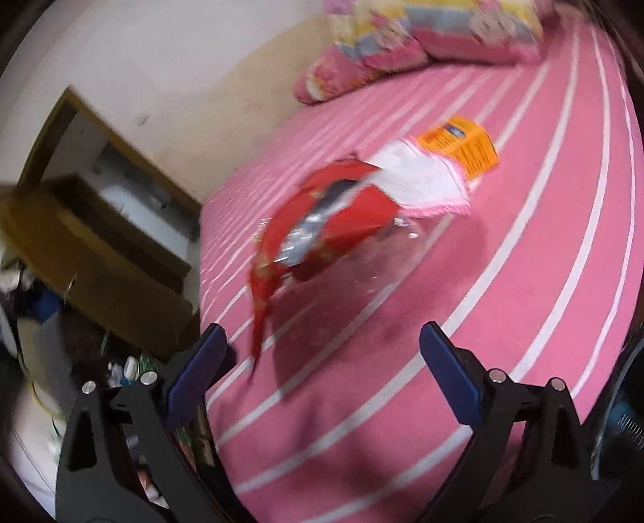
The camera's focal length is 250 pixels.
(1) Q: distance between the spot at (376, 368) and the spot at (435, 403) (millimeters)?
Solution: ~56 mm
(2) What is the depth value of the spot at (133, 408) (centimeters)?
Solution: ~4.7 cm
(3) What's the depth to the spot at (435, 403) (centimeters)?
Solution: ~13.6 cm
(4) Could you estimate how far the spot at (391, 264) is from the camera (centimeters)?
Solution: ~22.8 cm
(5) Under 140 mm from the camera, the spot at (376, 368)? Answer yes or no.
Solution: no
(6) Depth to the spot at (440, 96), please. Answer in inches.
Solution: ~14.3 in
